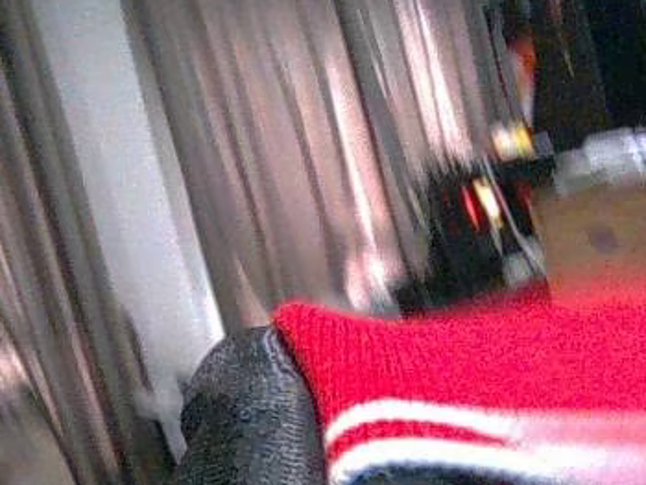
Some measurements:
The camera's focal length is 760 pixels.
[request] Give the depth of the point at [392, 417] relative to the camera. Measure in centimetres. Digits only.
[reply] 7.0
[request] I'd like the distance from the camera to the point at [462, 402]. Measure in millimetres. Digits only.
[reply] 73
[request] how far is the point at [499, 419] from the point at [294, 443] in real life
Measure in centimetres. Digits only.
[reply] 2.0
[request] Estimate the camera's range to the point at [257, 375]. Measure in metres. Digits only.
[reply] 0.074
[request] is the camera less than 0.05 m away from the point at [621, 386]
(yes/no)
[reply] no
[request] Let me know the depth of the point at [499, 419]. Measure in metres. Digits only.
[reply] 0.072
